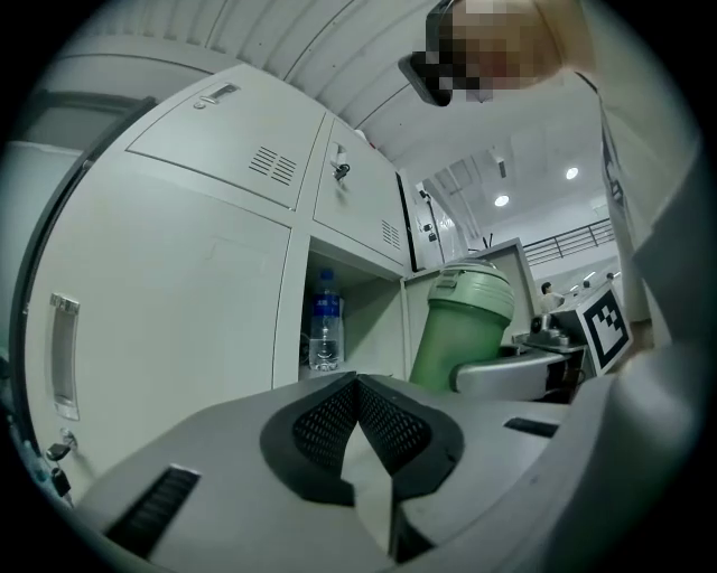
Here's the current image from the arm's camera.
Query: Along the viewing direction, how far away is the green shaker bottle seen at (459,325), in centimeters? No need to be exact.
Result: 13
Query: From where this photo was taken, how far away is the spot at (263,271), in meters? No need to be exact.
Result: 0.18
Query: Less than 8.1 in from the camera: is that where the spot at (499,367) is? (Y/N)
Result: Y
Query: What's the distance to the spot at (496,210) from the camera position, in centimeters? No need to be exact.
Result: 418
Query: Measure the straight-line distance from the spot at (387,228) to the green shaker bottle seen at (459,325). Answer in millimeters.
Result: 314
